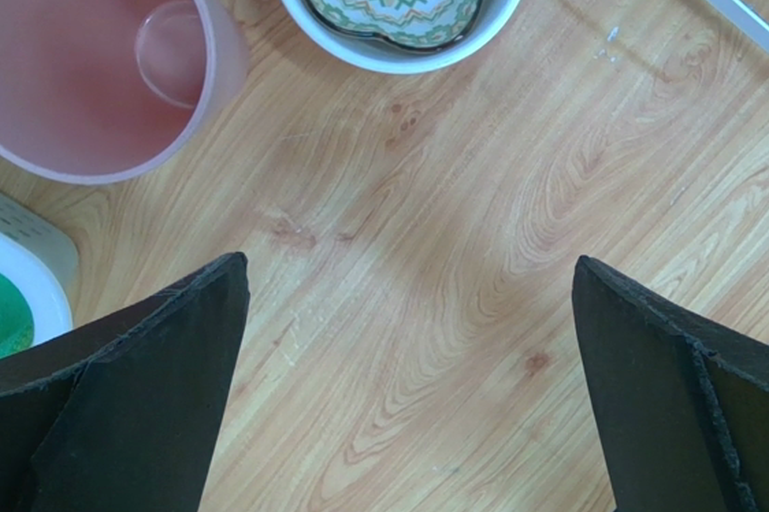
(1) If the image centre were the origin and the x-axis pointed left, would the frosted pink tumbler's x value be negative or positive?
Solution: Positive
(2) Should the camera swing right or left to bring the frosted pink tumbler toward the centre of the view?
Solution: Left
